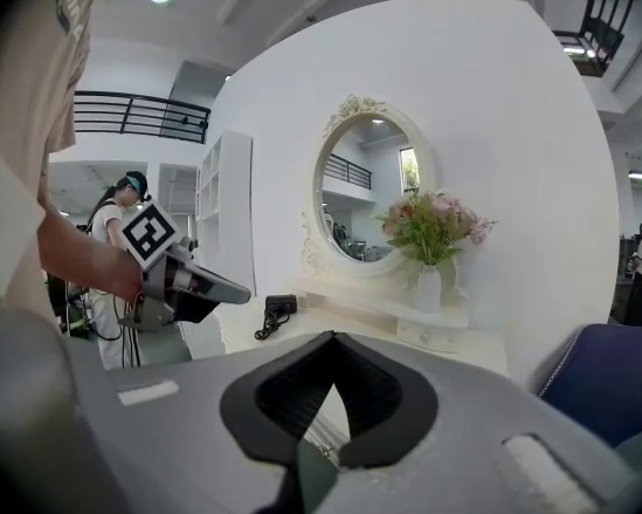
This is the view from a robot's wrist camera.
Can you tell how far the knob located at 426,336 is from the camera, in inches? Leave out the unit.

15.0

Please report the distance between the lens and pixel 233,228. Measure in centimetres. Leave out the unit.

120.2

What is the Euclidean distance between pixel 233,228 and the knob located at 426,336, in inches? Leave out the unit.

50.1

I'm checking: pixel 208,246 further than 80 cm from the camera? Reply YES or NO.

YES.

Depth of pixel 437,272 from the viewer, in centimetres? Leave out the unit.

39.3

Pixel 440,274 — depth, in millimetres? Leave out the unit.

401

